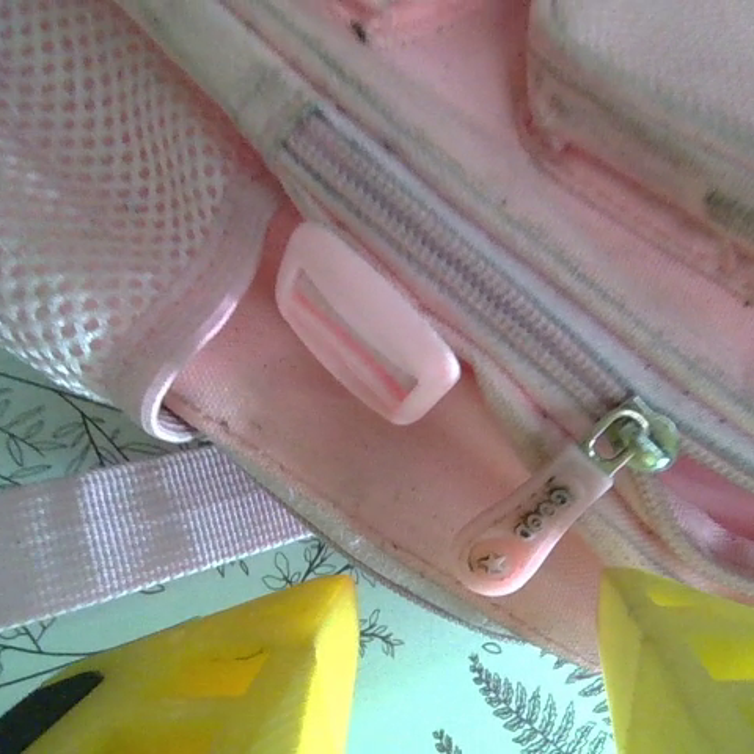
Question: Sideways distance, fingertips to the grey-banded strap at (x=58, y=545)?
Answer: left 8.3 centimetres

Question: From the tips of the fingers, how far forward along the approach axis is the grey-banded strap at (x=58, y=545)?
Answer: 2.4 centimetres

